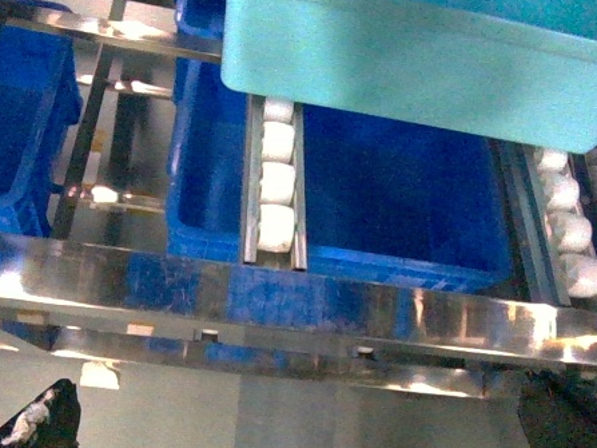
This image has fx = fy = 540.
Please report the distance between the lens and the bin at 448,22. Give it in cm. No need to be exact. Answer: 33 centimeters
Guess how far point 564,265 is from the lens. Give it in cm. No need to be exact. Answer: 40 centimeters
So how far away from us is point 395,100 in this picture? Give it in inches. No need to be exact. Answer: 15 inches
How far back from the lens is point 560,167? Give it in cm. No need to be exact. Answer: 44 centimeters
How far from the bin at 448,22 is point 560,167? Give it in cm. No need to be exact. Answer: 17 centimeters
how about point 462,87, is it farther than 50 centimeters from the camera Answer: No
